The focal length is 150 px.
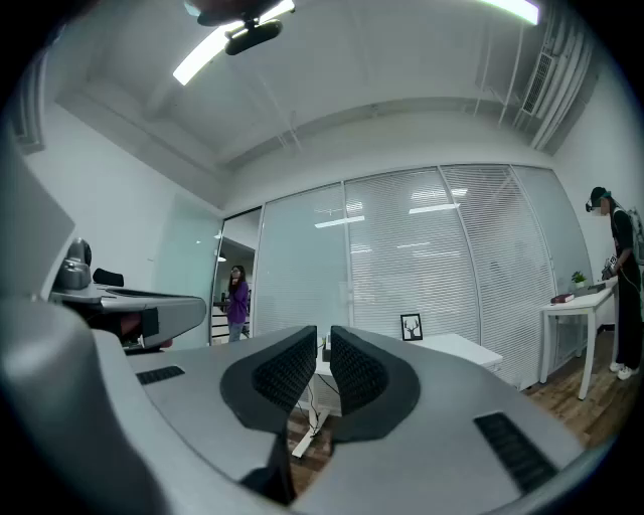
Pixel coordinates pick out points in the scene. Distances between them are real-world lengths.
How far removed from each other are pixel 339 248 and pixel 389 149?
1.410m

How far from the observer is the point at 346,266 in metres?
1.385

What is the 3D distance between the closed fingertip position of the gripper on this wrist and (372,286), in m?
1.255

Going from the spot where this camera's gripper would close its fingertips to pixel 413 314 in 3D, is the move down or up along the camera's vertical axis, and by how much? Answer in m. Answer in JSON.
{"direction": "down", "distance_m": 0.435}

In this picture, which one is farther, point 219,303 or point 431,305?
point 219,303

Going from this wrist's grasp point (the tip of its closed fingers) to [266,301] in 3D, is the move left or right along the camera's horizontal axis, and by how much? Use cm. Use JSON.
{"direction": "left", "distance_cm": 62.4}

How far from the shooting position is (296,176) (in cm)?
196.5

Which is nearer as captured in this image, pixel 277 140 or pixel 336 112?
pixel 336 112

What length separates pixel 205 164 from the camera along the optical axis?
7.055ft

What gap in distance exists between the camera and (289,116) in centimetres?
164.4

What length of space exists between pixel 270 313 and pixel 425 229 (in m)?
1.756

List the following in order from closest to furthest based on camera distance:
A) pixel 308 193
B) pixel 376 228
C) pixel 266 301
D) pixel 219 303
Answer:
1. pixel 376 228
2. pixel 266 301
3. pixel 308 193
4. pixel 219 303

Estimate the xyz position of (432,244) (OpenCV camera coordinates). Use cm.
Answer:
(95.7, -7.3, 116.4)

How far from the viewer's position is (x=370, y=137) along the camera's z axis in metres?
1.726

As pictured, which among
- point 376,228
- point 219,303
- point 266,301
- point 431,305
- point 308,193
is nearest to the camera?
point 431,305

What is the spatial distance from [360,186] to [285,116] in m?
1.427

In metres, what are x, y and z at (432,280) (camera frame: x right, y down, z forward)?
(0.907, 0.224, 1.095)

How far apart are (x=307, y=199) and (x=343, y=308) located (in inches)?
50.61

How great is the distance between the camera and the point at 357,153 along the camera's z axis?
1717 mm

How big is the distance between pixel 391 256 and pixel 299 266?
90.5 centimetres

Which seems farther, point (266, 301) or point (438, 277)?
point (266, 301)

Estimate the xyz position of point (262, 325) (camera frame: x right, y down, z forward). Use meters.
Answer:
(-0.673, 0.801, 1.526)

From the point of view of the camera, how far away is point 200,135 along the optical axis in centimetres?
183.7

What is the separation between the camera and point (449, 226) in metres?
1.141

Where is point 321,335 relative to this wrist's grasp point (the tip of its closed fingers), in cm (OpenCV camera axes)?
(-0.6, 70.0, 118.2)

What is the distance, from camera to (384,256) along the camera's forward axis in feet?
4.236

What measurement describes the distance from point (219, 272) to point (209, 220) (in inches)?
33.72
